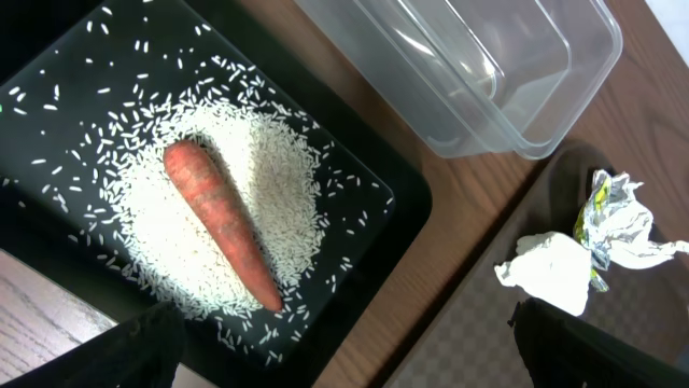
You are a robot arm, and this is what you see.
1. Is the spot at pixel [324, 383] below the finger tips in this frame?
yes
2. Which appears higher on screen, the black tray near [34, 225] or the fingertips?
the black tray near [34, 225]
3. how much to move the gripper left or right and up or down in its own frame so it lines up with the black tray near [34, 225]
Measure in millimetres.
187 mm left, 36 mm down
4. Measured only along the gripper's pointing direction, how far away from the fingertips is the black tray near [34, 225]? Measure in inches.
approx. 4.2 in
